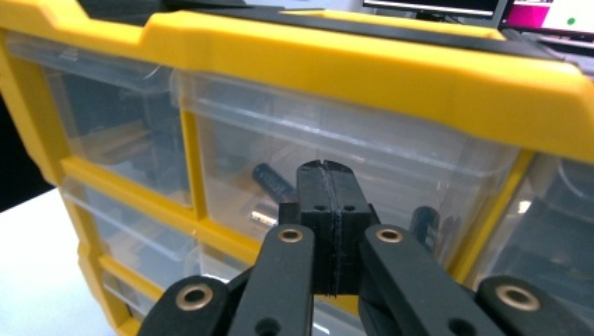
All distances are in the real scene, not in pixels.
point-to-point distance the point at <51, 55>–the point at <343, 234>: 16 cm.
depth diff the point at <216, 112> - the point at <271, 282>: 6 cm.
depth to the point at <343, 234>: 8 cm.
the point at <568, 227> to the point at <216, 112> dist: 12 cm.
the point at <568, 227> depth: 8 cm.
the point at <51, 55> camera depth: 15 cm.
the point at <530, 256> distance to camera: 9 cm.
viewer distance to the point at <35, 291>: 35 cm.
